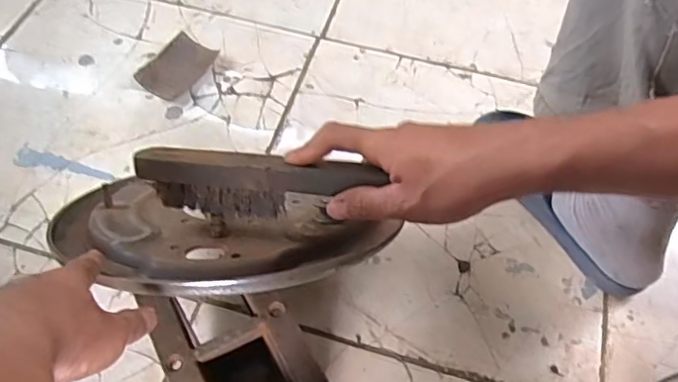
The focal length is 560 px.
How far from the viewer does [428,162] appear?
32.9cm

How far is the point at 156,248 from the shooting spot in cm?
41.3

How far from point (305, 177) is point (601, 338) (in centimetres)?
37.9

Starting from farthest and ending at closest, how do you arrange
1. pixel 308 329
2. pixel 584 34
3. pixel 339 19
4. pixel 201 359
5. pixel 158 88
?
pixel 339 19
pixel 158 88
pixel 308 329
pixel 584 34
pixel 201 359

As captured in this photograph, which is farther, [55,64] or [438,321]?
[55,64]

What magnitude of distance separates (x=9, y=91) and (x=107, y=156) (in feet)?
0.540

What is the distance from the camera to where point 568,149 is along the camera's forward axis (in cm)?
30.5

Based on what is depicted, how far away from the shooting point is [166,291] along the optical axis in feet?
1.206

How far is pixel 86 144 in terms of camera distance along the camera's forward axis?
2.178ft

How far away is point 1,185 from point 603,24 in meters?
0.632

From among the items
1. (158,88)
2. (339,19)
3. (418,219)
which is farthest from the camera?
(339,19)

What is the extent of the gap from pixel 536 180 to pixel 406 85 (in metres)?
0.447

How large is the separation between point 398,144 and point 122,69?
1.688ft

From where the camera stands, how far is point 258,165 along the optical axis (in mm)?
391

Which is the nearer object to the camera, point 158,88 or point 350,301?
point 350,301

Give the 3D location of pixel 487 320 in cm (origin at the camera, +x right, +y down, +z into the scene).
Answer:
(15.2, 13.2, 57.4)

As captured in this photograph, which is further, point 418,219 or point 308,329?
point 308,329

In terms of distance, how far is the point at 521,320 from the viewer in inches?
22.69

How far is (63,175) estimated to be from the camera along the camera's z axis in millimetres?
641

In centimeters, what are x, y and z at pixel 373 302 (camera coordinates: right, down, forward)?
(3.5, 11.5, 57.9)

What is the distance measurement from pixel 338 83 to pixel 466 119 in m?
0.174

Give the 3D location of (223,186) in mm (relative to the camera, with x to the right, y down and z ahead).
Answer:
(-84, -3, 406)

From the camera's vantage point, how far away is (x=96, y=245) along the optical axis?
424 millimetres
